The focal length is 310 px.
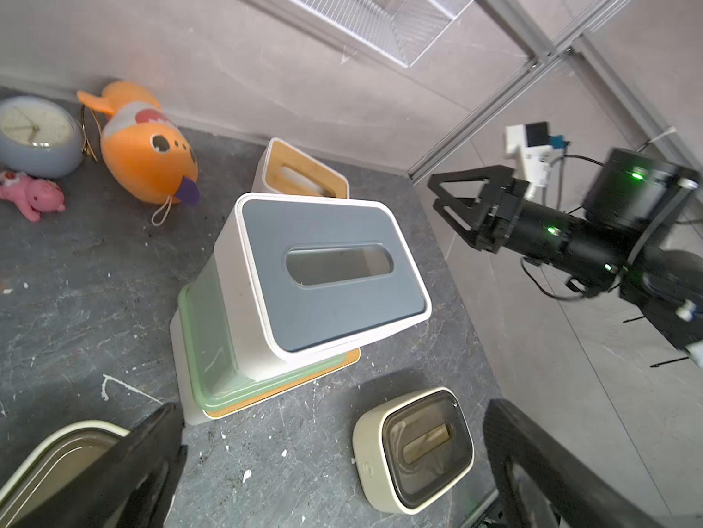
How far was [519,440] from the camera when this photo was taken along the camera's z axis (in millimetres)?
84

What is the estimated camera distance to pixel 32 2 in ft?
1.14

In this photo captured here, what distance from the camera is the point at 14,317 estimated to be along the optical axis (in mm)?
302

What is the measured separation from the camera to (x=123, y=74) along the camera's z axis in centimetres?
45.5

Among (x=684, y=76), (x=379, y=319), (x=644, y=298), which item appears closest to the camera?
(x=379, y=319)

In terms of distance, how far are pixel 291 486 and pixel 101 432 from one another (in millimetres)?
234

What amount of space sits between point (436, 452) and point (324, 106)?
24.55 inches

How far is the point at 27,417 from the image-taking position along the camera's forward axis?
284 millimetres

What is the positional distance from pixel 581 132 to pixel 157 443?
878mm

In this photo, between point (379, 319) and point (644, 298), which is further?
point (644, 298)

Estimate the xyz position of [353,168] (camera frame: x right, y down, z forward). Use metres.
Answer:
(0.002, -0.228, 0.780)

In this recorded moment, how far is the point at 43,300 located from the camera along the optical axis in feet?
1.05

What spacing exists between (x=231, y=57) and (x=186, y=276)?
1.131ft

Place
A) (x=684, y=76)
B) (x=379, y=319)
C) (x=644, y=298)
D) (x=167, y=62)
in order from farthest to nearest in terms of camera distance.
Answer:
(x=684, y=76), (x=167, y=62), (x=644, y=298), (x=379, y=319)

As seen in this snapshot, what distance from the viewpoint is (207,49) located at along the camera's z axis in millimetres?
467

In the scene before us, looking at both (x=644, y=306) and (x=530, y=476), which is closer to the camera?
(x=530, y=476)

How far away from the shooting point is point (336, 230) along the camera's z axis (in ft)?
0.91

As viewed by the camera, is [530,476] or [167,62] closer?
[530,476]

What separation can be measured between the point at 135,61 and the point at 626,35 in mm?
905

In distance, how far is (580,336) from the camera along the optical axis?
71.3cm

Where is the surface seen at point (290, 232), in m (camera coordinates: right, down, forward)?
(-0.049, -0.024, 0.243)

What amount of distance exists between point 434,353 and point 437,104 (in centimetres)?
54.9

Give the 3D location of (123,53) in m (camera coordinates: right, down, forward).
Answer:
(-0.341, -0.294, 0.431)
